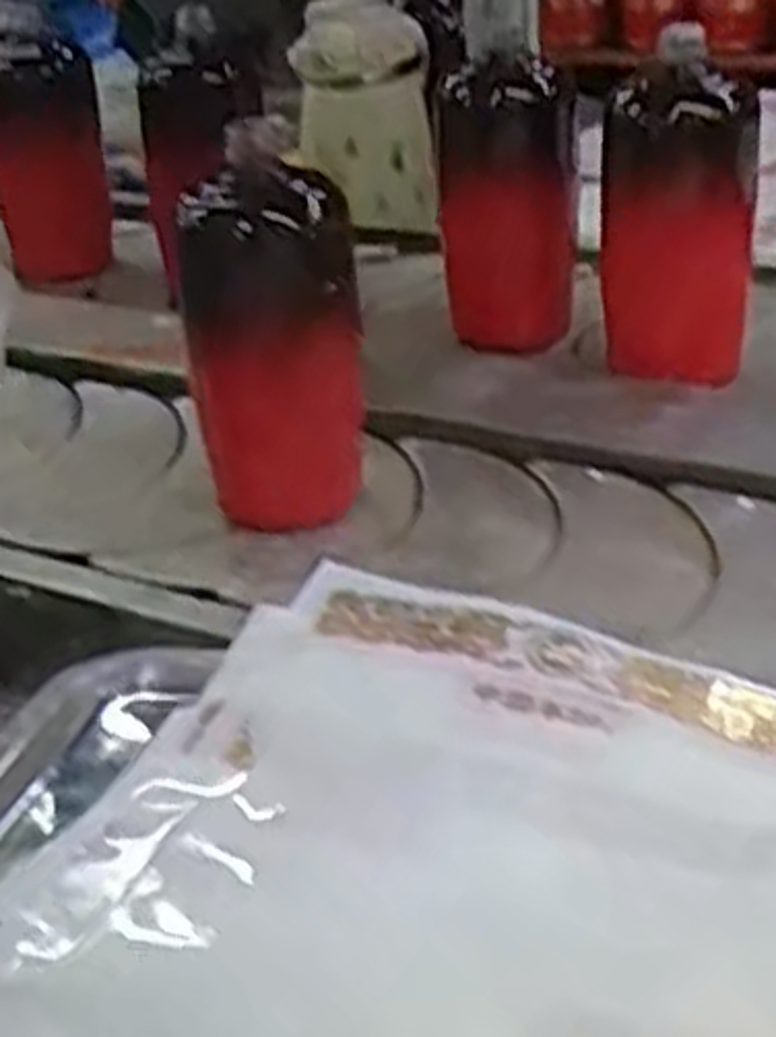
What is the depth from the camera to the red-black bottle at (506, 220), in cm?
87.2
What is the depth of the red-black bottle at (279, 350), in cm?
71.0
